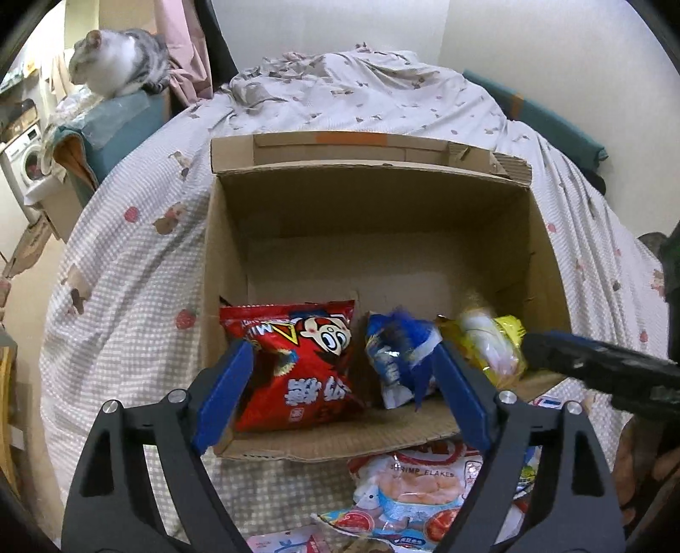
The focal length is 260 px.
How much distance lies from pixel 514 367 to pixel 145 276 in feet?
1.255

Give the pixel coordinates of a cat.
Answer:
(115, 60)

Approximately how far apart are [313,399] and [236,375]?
0.073 metres

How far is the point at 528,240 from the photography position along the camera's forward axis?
0.679 ft

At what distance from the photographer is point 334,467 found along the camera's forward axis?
165 millimetres

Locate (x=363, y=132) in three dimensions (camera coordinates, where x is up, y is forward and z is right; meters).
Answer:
(0.189, 0.319, 0.030)

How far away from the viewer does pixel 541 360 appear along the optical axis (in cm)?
10.6

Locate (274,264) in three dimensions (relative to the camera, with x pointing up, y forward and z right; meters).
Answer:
(0.008, 0.246, -0.064)

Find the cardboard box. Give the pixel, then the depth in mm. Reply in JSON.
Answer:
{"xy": [548, 255], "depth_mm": 183}

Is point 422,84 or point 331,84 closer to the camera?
point 331,84

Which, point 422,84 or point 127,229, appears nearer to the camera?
point 127,229

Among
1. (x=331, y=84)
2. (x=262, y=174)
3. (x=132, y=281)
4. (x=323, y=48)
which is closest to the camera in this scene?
(x=262, y=174)

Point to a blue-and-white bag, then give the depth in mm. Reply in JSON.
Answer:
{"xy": [395, 357], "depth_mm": 170}

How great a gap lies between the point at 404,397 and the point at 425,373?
41 millimetres

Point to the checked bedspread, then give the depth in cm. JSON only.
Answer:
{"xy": [128, 272], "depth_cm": 23.8}

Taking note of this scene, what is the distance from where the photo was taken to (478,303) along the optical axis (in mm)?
257

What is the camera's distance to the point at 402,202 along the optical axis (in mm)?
218

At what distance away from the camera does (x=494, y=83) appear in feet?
2.956

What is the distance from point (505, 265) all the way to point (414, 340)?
15.6 centimetres

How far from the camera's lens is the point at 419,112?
0.678 meters

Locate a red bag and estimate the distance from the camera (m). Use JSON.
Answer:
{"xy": [302, 366], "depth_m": 0.142}

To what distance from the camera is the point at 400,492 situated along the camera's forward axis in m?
0.113
